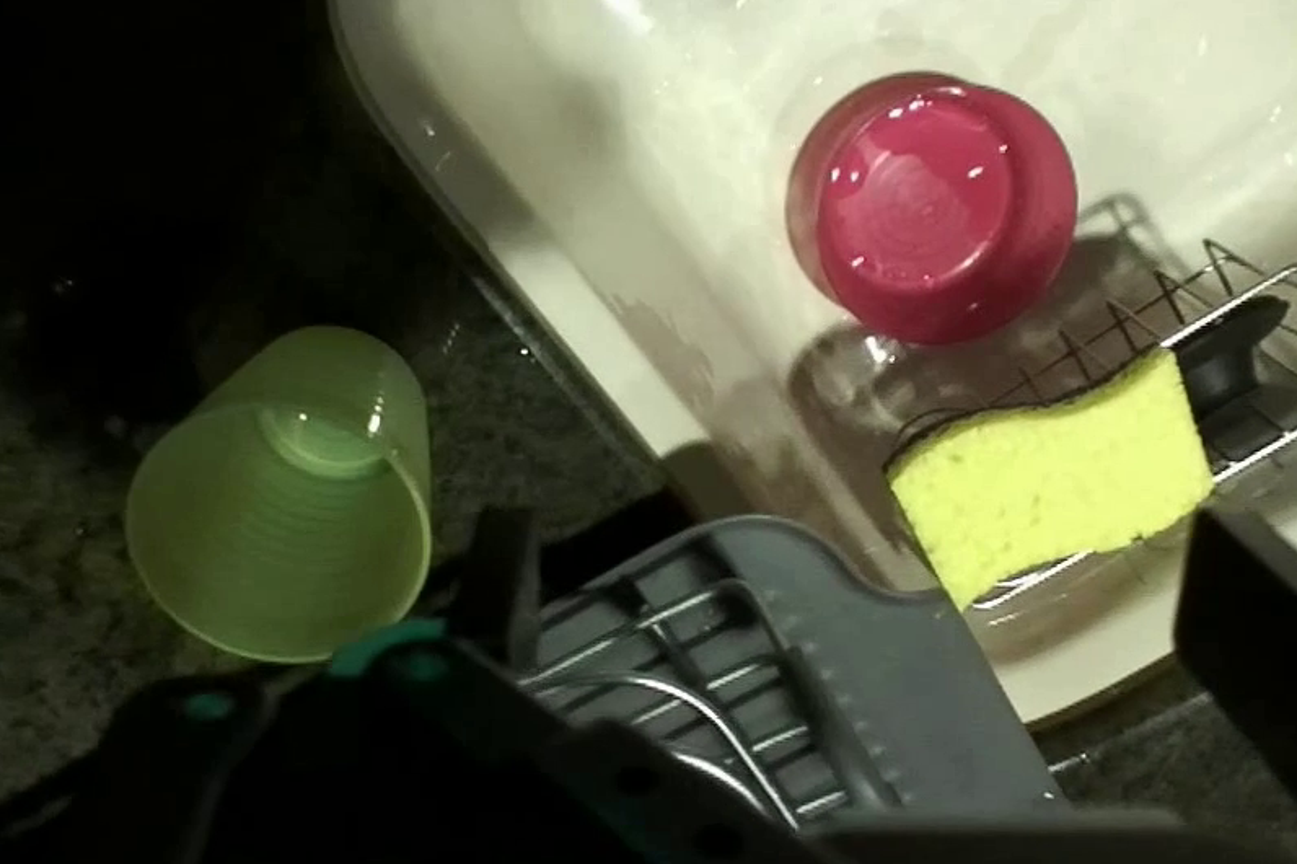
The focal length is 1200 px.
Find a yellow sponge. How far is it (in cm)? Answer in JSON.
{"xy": [1050, 476], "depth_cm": 46.1}
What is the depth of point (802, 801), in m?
0.421
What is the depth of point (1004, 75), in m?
0.563
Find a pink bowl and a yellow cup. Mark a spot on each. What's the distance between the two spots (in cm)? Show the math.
Pink bowl: pixel (931, 211), depth ≈ 57.8 cm
Yellow cup: pixel (295, 517), depth ≈ 31.2 cm
Offset in the image plane ≈ 26.6 cm
Depth offset = 57.8 - 31.2 = 26.6 cm
Distance = √(offset in the image plane² + depth offset²) = √(26.6² + 26.6²) = 37.6 cm
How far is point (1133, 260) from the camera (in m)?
0.593
